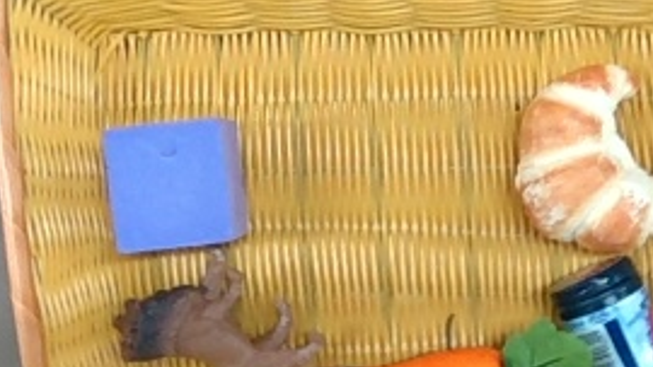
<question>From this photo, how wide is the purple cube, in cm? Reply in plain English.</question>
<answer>The true width of the purple cube is 6.6 cm.</answer>
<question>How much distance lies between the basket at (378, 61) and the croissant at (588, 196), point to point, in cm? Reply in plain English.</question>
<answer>A straight line from the basket at (378, 61) to the croissant at (588, 196) would be 13.8 cm long.</answer>
